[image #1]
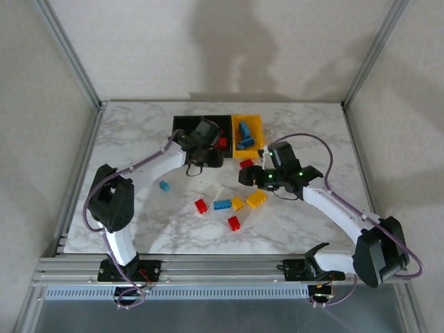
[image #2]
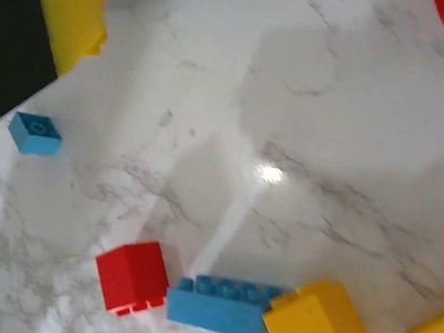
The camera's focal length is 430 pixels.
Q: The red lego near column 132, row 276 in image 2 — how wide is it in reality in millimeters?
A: around 44 mm
